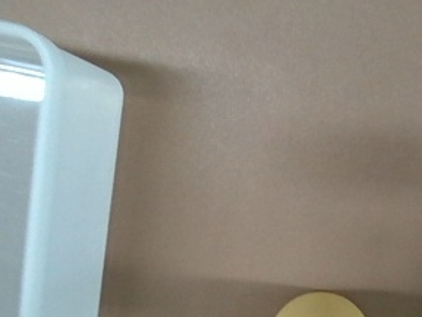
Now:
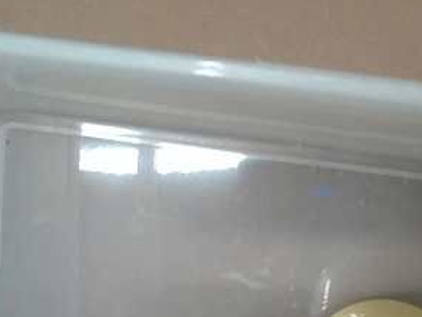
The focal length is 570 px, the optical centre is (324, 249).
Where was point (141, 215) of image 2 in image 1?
out of view
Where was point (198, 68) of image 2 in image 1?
out of view
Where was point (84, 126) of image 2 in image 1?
out of view
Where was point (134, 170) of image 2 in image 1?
out of view
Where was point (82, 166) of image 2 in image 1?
out of view
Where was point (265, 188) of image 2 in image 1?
out of view
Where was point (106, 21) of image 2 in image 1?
out of view
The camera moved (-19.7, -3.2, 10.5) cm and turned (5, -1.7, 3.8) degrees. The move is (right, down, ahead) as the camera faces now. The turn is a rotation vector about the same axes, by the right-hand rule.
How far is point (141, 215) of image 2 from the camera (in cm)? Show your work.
Match in image 1: out of view, so can't triangulate
Depth by eye ≈ 21.3 cm
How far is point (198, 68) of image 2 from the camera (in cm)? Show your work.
Match in image 1: out of view, so can't triangulate
Depth by eye ≈ 10.7 cm
